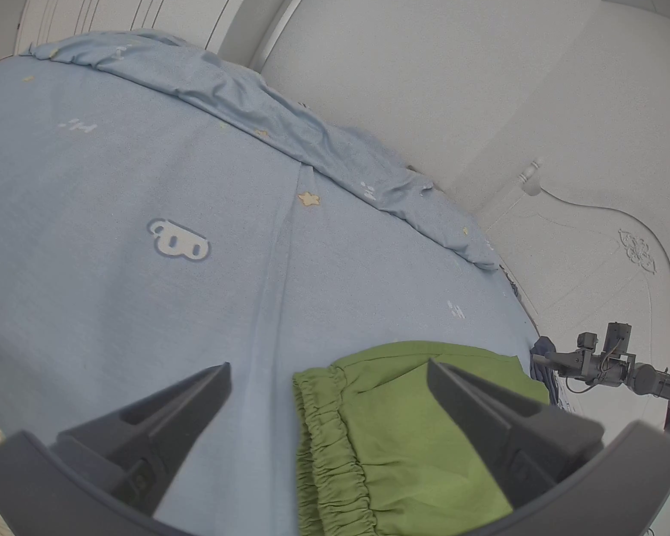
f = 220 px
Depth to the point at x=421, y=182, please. 0.59 metres.
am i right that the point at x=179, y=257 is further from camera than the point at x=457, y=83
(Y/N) N.
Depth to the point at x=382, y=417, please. 0.14 metres.
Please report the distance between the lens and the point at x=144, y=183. 0.15 metres.
